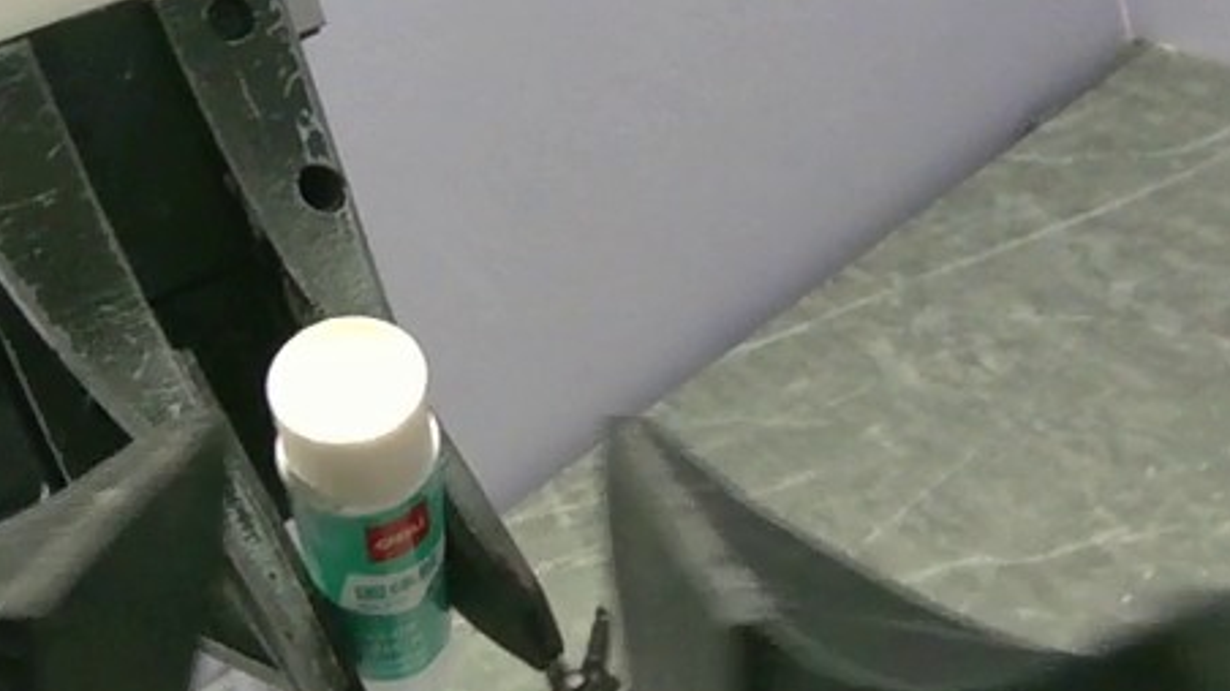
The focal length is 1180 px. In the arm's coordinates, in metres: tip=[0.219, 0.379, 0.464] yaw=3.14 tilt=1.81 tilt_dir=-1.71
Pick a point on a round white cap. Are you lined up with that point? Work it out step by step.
Round white cap: at (349, 365)
Where the gripper would land, going straight down: (416, 439)
Gap right in the image ≈ -0.003 m
Gap up in the image ≈ 0.004 m
Image right, in the arm's axes = (cos(yaw), sin(yaw)) = (cos(3.14), sin(3.14)) = (-1.000, 0.002)
Image up, in the arm's axes = (-sin(yaw), cos(yaw)) = (-0.002, -1.000)
Move = gap right × image right + gap up × image up = -0.003 × (-1.000, 0.002) + 0.004 × (-0.002, -1.000) = (0.003, -0.004) m
New position = tip + move = (0.219, 0.379) + (0.003, -0.004) = (0.222, 0.375) m
Distance to move = √(0.003² + (-0.004)²) = 0.005 m
Lined up (within 0.02 m)? 0.005 < 0.02, so yes
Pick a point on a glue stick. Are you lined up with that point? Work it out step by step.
Glue stick: at (357, 447)
Where the gripper would land, going straight down: (416, 439)
Gap right in the image ≈ -0.004 m
Gap up in the image ≈ -0.007 m
Image right, in the arm's axes = (cos(yaw), sin(yaw)) = (cos(3.14), sin(3.14)) = (-1.000, 0.002)
Image up, in the arm's axes = (-sin(yaw), cos(yaw)) = (-0.002, -1.000)
Move = gap right × image right + gap up × image up = -0.004 × (-1.000, 0.002) + (-0.007) × (-0.002, -1.000) = (0.004, 0.007) m
New position = tip + move = (0.219, 0.379) + (0.004, 0.007) = (0.223, 0.386) m
Distance to move = √(0.004² + 0.007²) = 0.008 m
Lined up (within 0.02 m)? 0.008 < 0.02, so yes
